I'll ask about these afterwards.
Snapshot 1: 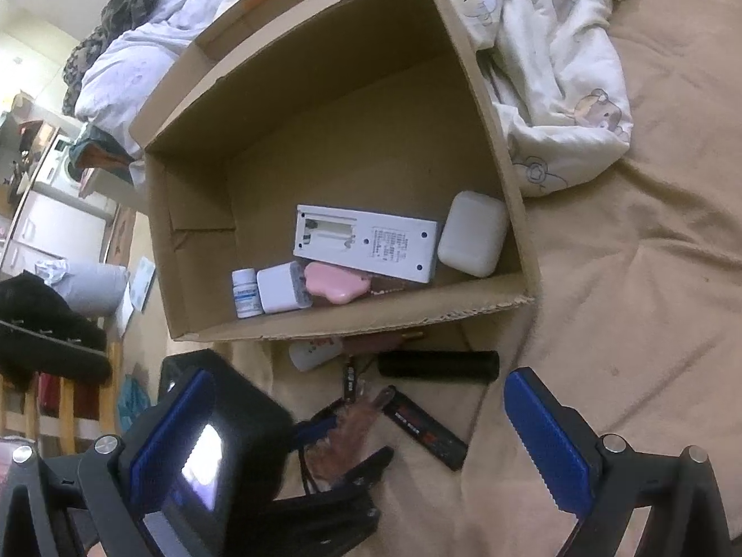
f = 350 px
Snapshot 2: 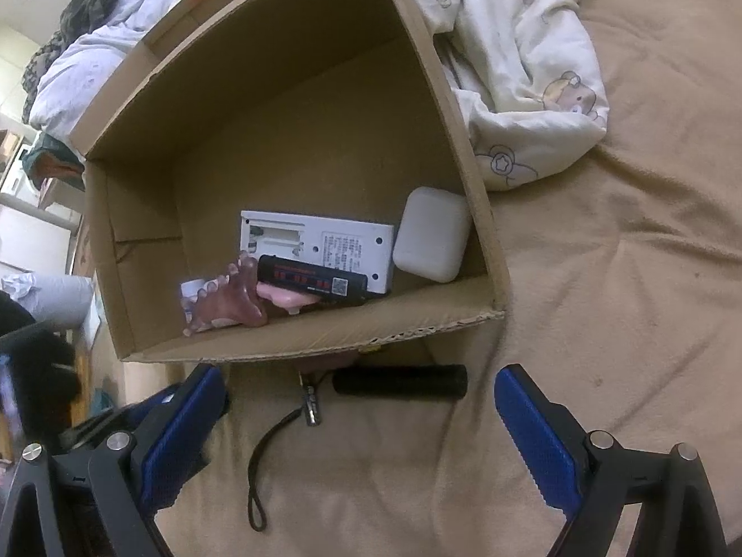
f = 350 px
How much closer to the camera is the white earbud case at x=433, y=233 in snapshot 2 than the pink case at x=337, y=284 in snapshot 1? 6.3 centimetres
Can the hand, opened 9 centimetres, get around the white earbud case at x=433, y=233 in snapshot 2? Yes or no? yes
